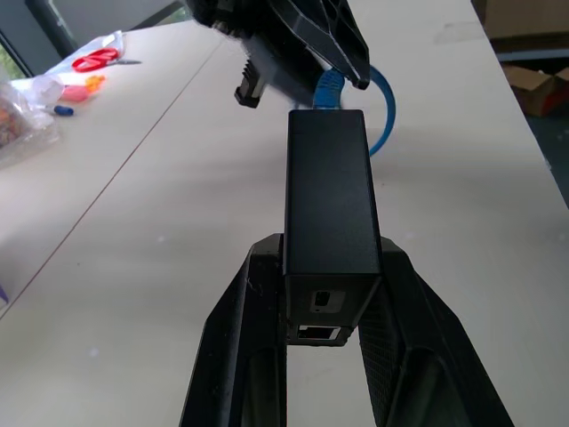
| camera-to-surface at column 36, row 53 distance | 88.3 centimetres |
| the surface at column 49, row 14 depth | 85.1 centimetres |
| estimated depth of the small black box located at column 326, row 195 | 7.4 centimetres |
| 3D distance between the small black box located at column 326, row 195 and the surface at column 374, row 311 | 2.7 centimetres |
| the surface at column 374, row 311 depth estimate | 7.5 centimetres |
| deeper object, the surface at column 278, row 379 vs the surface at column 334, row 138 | the surface at column 334, row 138 |
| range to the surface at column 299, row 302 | 7.4 centimetres |
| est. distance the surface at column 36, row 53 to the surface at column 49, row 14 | 10.4 centimetres |
